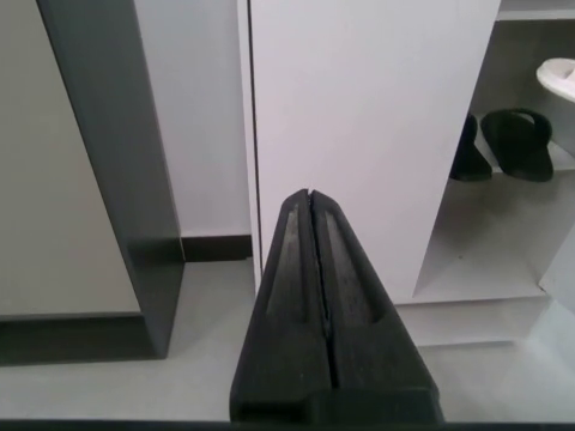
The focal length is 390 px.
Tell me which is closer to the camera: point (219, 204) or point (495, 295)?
point (495, 295)

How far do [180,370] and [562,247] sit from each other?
2.152 feet

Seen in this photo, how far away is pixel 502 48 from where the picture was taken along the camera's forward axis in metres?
0.656

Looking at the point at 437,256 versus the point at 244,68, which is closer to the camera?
the point at 244,68

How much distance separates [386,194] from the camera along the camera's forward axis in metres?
0.505

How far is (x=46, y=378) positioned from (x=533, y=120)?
914 mm

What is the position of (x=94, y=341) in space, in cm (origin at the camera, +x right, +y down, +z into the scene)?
(-33.7, 21.9, 67.7)

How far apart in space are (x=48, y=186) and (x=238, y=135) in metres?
0.340

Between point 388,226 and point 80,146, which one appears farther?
point 388,226

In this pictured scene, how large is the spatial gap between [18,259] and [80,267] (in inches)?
3.22

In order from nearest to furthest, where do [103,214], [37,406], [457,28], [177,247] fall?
[457,28] < [103,214] < [37,406] < [177,247]

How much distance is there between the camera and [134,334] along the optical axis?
665 millimetres

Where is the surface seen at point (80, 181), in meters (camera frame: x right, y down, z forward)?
(-0.243, -0.040, 0.459)

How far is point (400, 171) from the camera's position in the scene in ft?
1.596

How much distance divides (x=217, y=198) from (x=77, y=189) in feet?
1.149

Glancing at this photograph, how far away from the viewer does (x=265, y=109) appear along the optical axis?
0.420 meters

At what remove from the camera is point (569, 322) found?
2.203 feet

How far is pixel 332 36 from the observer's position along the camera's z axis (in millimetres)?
383

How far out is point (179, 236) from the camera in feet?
2.726

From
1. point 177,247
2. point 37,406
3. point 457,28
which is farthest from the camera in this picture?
point 177,247

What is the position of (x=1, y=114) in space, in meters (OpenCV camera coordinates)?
(-0.298, -0.105, 0.405)

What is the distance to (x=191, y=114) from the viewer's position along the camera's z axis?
69.0 cm

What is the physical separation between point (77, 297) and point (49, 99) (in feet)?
1.023
